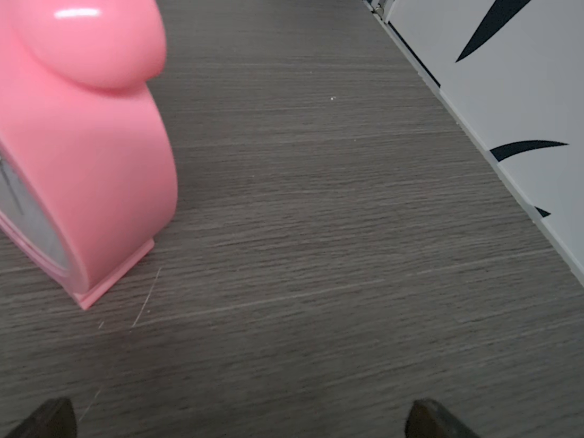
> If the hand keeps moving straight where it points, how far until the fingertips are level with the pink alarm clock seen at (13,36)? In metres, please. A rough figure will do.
0.03 metres
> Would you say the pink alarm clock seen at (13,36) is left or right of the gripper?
left
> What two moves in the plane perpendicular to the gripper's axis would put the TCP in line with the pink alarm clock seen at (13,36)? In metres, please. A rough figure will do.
left by 0.06 metres / up by 0.08 metres
